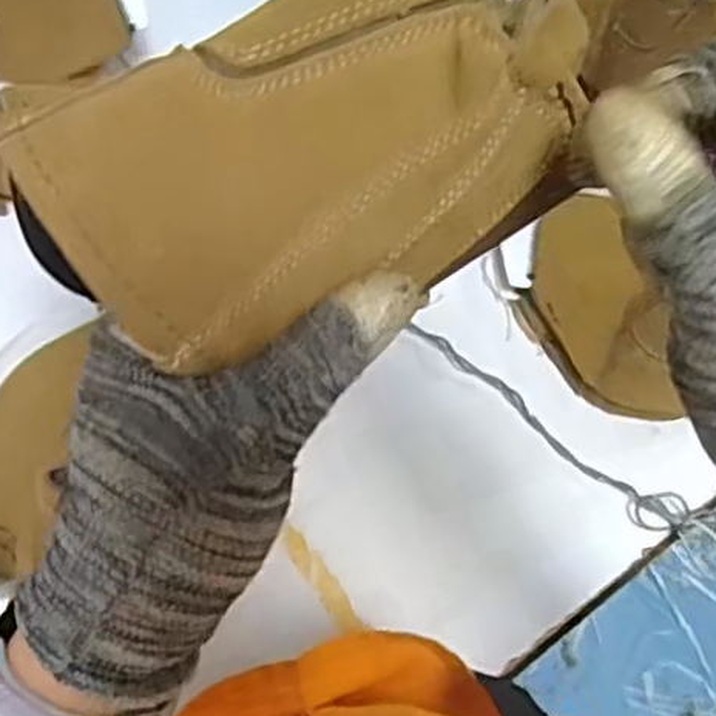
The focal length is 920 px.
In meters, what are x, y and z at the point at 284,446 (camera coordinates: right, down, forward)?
(-0.019, 0.022, 0.233)

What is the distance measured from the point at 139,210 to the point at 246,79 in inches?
1.66

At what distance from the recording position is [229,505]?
0.753ft

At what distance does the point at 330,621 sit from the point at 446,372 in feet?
0.70

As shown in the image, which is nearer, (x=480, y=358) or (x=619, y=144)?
(x=619, y=144)

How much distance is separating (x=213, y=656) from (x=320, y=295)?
18.52 inches

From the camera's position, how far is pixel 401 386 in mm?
747

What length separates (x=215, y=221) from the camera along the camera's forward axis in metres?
0.23

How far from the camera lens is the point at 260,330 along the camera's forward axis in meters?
0.24

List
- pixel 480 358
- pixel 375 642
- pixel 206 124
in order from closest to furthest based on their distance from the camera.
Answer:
1. pixel 206 124
2. pixel 375 642
3. pixel 480 358

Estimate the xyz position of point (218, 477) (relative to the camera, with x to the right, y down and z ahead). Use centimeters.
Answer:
(-3.5, 2.9, 22.8)

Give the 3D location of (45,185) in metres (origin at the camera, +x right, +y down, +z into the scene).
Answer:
(-0.076, -0.042, 0.218)

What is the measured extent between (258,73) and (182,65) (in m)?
0.02

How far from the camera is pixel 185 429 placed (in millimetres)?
230

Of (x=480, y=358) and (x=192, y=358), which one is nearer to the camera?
(x=192, y=358)

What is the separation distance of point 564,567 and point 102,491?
522mm

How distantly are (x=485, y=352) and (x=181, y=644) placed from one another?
1.762ft

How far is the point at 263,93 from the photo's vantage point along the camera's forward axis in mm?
224

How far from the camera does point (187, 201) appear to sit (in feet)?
0.73

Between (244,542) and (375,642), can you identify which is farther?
(375,642)

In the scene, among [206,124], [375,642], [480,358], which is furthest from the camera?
[480,358]

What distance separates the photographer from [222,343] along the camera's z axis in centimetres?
23.8

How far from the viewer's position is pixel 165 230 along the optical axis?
22.2 centimetres
